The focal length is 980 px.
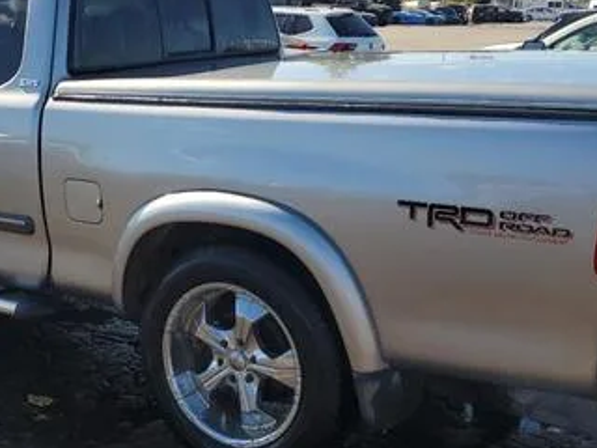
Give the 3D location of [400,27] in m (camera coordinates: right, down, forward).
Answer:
(6.81, -13.32, 67.23)

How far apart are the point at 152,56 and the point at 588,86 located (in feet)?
7.46

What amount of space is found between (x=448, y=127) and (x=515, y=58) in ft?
3.64

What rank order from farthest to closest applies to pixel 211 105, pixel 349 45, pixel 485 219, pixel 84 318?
pixel 349 45 → pixel 84 318 → pixel 211 105 → pixel 485 219

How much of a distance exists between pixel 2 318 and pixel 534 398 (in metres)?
3.02

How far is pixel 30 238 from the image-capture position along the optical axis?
4.16m

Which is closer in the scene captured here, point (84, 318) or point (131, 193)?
point (131, 193)

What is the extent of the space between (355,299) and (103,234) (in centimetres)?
119

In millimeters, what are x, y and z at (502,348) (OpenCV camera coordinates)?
(633, 387, 3098)

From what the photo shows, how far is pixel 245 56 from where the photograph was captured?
5139mm

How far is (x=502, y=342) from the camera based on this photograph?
3092mm

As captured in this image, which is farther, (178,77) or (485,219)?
(178,77)

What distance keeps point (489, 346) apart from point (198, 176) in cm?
120

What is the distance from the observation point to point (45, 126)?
13.0 ft

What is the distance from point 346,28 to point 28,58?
49.6 feet

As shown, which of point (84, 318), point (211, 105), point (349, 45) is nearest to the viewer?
point (211, 105)

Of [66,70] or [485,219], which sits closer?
[485,219]

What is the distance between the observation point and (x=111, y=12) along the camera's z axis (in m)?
4.41

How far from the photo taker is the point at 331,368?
344cm

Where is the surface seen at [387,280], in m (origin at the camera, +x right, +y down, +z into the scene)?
(0.29, 0.19, 3.21)

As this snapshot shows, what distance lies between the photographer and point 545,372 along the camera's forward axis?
120 inches

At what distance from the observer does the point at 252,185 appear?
11.3 ft

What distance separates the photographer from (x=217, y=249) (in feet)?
11.9
